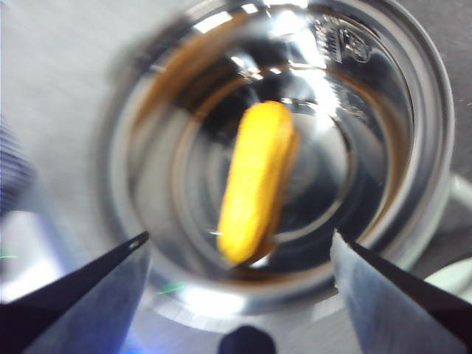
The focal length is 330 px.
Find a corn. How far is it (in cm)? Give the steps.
Pixel: (259, 166)
Edges: (239, 262), (274, 102)
Span in the image = √((274 − 239)² + (262 − 102)²) = 164 px
Physical span ≈ 12.5 cm
Distance from the camera = focal length × physical span / span in the image = 330 × 12.5 / 164 = 25.2 cm
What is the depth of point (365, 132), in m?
0.28
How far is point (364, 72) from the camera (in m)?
0.25
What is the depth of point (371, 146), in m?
0.28
